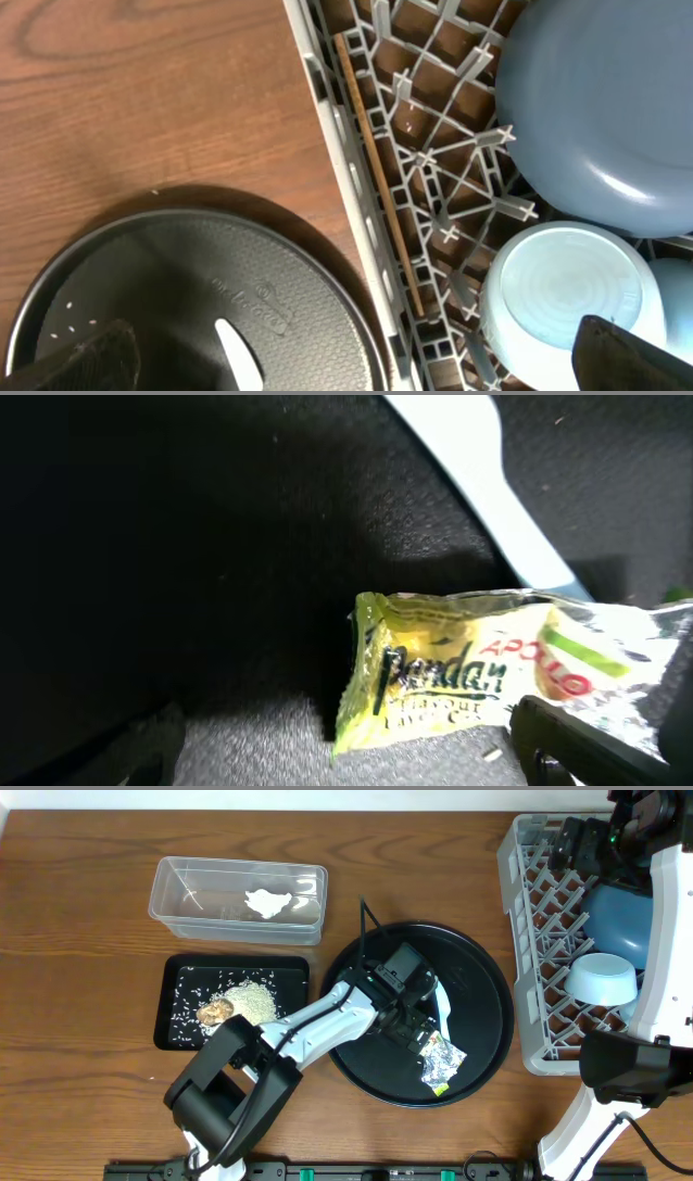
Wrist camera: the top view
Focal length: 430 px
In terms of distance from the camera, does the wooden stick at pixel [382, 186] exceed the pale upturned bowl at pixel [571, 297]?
Yes.
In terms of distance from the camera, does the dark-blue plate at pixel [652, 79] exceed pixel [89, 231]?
No.
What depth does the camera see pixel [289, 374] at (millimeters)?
390 mm.
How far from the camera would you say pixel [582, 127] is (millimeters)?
256 mm.
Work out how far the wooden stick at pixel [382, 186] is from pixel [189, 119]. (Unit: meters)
0.187 m.
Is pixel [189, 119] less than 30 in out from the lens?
Yes.
